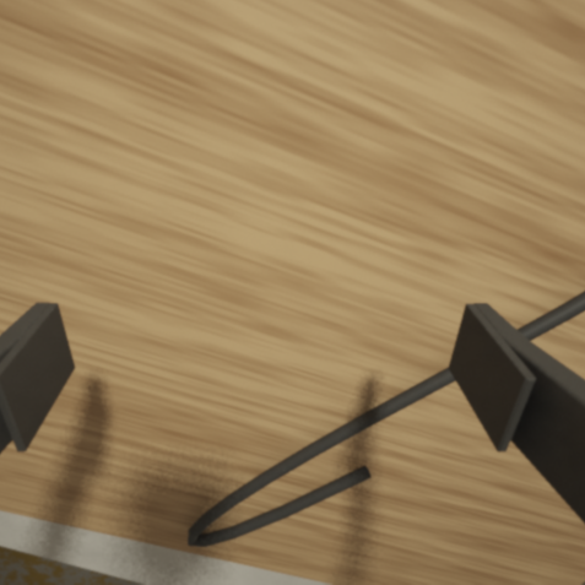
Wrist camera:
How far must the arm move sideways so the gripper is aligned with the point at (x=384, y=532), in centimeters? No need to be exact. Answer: right: 7 cm
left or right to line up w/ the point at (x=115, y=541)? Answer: left
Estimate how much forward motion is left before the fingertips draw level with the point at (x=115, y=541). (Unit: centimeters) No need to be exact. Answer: 5 cm
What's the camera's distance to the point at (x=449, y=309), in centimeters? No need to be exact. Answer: 18 cm
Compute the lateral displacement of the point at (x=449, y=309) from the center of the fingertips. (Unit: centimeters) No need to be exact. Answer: right: 8 cm
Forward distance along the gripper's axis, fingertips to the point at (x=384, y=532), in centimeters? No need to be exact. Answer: 5 cm
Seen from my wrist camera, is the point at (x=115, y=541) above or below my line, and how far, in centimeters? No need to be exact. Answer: down: 19 cm
